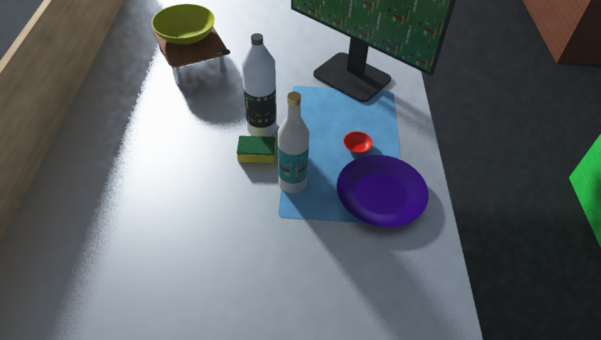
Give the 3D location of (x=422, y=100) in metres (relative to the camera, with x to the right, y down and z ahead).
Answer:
(0.388, -0.222, 1.484)

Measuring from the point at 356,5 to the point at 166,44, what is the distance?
61.5cm

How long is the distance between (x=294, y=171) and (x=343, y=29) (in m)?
0.54

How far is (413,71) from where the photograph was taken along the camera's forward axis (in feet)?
5.17

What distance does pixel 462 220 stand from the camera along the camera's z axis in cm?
213.3

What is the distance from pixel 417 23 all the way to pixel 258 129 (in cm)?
52.1

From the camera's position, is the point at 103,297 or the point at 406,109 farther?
the point at 406,109

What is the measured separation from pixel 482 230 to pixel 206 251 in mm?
1439

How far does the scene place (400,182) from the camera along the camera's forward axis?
1.26 meters

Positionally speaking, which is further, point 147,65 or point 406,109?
point 147,65

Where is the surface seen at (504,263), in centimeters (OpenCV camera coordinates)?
(87.4, 39.8, 199.6)

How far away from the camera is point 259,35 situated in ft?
3.78

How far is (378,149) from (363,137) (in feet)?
0.18

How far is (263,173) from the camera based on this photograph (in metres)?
1.27

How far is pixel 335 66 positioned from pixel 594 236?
1.46 metres

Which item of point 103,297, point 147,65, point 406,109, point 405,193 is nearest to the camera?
point 103,297

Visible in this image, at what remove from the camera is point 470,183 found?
2279 mm

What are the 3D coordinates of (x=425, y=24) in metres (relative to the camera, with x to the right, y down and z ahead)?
(0.333, -0.388, 1.244)

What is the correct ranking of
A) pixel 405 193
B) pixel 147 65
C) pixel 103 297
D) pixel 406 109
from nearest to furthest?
pixel 103 297 < pixel 405 193 < pixel 406 109 < pixel 147 65

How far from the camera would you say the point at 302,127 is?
108.1 centimetres

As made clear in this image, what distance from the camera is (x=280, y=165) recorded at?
117.1cm

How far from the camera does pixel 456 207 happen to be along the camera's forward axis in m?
2.18

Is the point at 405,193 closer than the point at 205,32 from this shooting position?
Yes
